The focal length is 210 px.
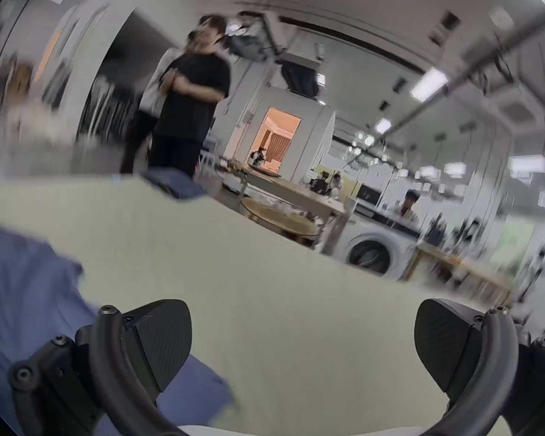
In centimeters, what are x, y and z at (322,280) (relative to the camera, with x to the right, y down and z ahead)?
(17.0, 22.2, 69.5)

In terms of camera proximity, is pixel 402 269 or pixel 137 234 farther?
pixel 402 269

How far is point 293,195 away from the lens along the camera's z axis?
1593 millimetres

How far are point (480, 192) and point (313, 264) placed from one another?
23.643 feet

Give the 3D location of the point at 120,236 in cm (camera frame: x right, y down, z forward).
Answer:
(-39.3, 5.4, 45.4)

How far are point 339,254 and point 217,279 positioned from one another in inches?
47.02

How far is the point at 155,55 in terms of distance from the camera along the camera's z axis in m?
3.75

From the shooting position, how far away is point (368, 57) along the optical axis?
4753 mm

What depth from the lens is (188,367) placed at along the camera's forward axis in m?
0.26

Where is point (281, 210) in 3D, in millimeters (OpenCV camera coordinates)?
(90, -74, 2064)

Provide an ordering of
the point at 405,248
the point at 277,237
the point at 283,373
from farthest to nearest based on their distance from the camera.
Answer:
the point at 405,248
the point at 277,237
the point at 283,373

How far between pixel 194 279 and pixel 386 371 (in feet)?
1.58

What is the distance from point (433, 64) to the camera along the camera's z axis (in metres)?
2.37

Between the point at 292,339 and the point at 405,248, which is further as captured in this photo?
the point at 405,248

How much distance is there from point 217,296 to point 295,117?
669.8cm

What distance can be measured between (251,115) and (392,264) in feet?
20.52

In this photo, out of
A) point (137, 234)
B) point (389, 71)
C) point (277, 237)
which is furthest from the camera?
point (389, 71)

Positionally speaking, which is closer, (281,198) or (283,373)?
(283,373)

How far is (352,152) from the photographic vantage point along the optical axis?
25.983 ft

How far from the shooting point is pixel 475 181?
4.49m

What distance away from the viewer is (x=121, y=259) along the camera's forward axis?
0.39 m

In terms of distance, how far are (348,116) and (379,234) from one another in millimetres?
8075

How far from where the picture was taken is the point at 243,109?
561.5 centimetres
